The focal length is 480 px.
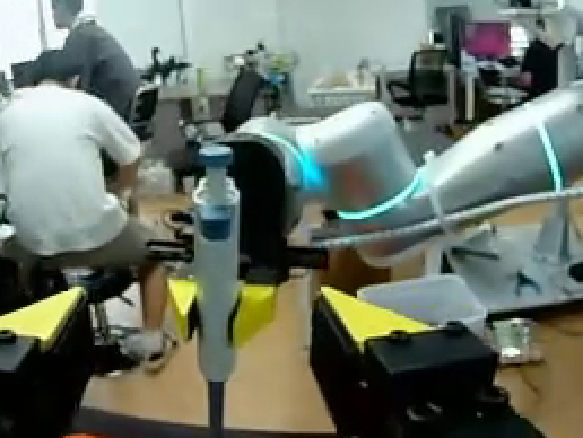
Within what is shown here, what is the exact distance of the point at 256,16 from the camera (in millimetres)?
4615

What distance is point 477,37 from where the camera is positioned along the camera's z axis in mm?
4459

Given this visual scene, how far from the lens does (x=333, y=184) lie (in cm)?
49.5

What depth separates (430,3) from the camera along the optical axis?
461.5 centimetres

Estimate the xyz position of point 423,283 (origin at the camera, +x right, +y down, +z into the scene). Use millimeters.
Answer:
(487, 248, 1717)

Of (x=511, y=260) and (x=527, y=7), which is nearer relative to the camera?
(x=527, y=7)

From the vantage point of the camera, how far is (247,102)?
2.759 metres

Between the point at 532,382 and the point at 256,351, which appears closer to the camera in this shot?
the point at 532,382

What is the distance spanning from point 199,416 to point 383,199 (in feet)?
4.490

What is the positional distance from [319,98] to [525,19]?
1.708m

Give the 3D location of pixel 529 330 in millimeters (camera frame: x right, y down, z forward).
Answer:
(997, 504, 1796)

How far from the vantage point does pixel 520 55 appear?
453.6cm

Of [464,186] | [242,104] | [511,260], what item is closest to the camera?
[464,186]

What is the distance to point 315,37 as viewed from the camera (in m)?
4.703

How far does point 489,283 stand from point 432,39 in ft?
11.436

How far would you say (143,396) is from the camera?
167.0 cm

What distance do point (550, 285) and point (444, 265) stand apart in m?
0.530

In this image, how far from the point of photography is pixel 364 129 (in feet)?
1.546

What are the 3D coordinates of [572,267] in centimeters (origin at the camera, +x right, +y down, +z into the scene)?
(133.6, 29.7, 199.6)

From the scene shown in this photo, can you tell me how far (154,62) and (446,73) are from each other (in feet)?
9.109

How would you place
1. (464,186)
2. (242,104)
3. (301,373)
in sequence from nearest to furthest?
(464,186) < (301,373) < (242,104)

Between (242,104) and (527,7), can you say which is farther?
(242,104)

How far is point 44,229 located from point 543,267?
210.0 centimetres
